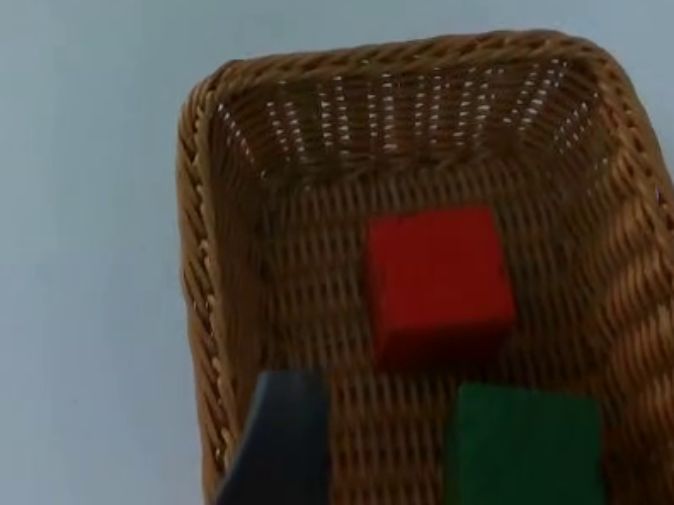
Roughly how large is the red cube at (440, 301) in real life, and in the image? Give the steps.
True size ≈ 6.2 cm
Opposite edges: (430, 209), (448, 363)
Apparent size = √((448 - 430)² + (363 - 209)²) = 155 px
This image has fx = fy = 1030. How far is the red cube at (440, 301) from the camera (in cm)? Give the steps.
Distance from the camera = focal length · true size / apparent size = 1030 · 6.2 / 155 = 41.2 cm
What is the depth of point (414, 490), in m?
0.41
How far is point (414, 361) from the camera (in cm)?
41.8
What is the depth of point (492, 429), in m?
0.37
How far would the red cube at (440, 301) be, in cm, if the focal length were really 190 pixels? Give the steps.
Distance from the camera = focal length · true size / apparent size = 190 · 6.2 / 155 = 7.6 cm
